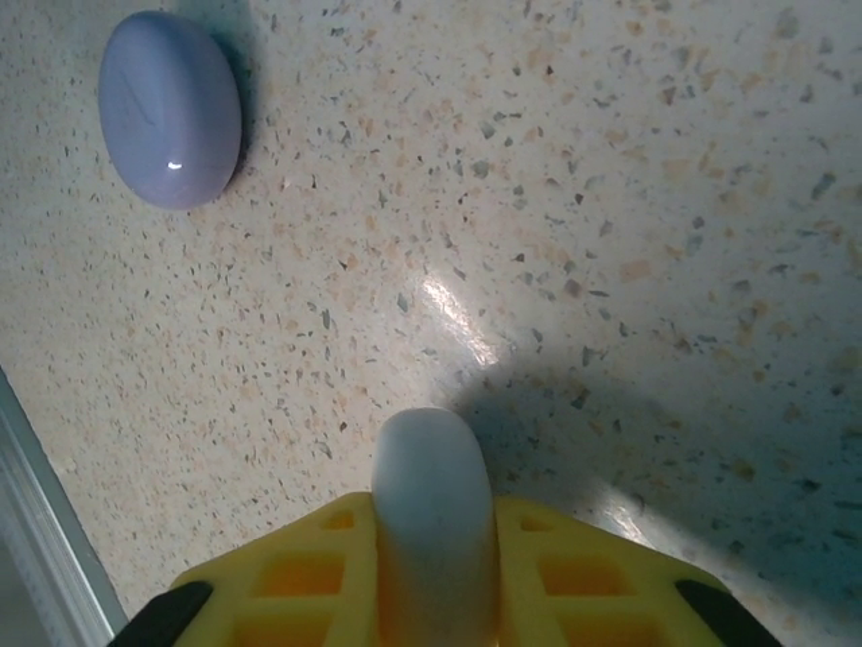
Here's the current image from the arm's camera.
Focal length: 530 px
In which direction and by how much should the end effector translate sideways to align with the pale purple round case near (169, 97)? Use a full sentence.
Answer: For the fingers to line up with the pale purple round case near (169, 97), the hand should shift 2.6 inches left.
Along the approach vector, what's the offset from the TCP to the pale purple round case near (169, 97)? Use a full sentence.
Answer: The approach depth from the fingertips to the pale purple round case near (169, 97) is about 2.7 inches.
